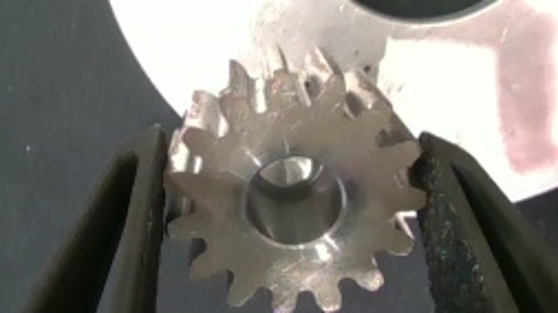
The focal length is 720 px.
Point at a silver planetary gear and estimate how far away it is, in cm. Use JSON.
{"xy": [296, 153], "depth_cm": 11.1}
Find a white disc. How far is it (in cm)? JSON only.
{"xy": [541, 78], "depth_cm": 15.3}
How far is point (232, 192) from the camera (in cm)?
11.5
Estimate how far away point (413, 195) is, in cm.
11.4
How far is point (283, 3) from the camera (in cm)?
15.3
